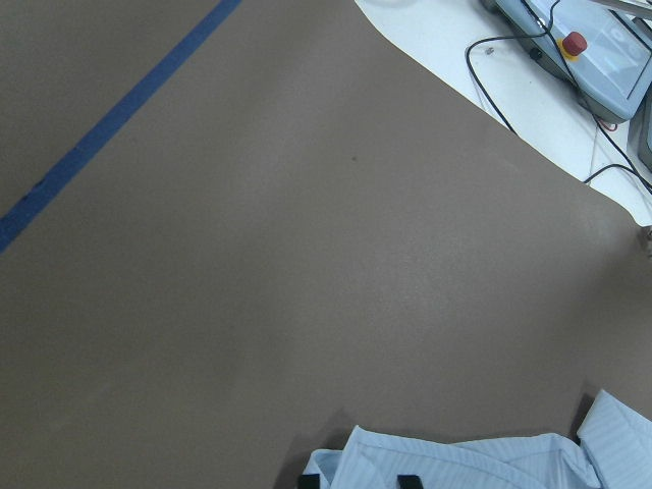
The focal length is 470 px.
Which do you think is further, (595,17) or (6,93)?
(595,17)

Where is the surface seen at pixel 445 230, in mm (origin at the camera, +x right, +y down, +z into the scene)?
(78, -11, 311)

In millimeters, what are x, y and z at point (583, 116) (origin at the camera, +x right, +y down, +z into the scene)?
(342, -174, 631)

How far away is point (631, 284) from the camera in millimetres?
368

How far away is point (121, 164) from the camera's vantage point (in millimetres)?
238

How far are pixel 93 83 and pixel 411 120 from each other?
203mm

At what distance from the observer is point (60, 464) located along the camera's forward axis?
18.4cm

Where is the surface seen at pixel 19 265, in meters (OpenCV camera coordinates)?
(-0.132, 0.008, 0.203)

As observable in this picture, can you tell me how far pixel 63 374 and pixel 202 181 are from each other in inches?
4.44

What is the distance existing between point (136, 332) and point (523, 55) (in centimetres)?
61.3

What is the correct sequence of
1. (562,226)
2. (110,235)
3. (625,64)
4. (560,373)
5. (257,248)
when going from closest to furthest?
1. (110,235)
2. (257,248)
3. (560,373)
4. (562,226)
5. (625,64)

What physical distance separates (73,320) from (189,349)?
0.166 feet

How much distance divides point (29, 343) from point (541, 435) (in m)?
0.273

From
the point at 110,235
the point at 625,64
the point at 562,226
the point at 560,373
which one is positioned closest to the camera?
the point at 110,235

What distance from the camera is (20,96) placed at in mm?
230

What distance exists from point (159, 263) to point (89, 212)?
40mm

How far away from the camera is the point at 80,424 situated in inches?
7.52

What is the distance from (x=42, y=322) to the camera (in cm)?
19.9

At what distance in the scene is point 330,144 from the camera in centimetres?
29.8

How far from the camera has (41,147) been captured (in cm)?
22.5

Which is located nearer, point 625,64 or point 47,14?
point 47,14

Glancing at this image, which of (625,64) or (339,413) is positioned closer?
(339,413)

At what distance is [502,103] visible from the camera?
1.862 ft
